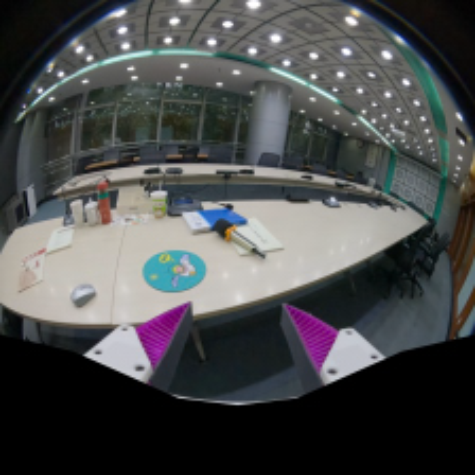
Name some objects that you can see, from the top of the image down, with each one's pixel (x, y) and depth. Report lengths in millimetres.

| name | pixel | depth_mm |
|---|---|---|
| black office chair | [170, 151] | 4381 |
| black office chair | [149, 153] | 2602 |
| black office chair | [221, 153] | 3749 |
| black office chair | [113, 153] | 3465 |
| black office chair | [189, 155] | 3126 |
| black office chair | [266, 160] | 3825 |
| black office chair | [291, 162] | 4283 |
| black office chair | [321, 168] | 3879 |
| red bottle | [102, 189] | 724 |
| white bottle | [157, 198] | 860 |
| white bottle | [92, 213] | 731 |
| blue folder | [210, 215] | 967 |
| white paper card | [253, 230] | 907 |
| round teal mouse pad | [168, 270] | 591 |

